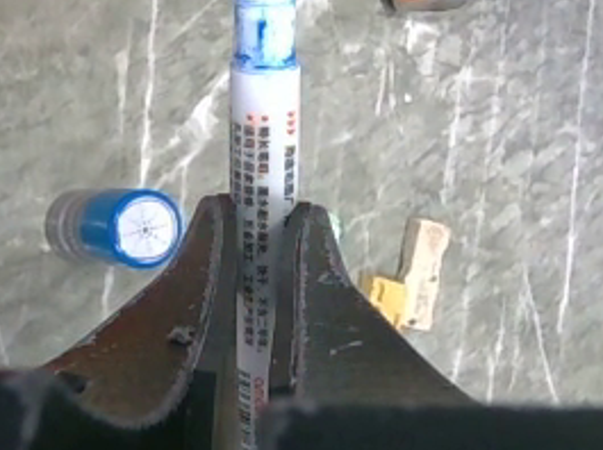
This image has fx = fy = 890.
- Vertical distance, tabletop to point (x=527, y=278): 0.0 centimetres.
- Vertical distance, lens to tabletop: 34.9 centimetres.
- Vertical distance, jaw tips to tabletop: 22.3 centimetres.
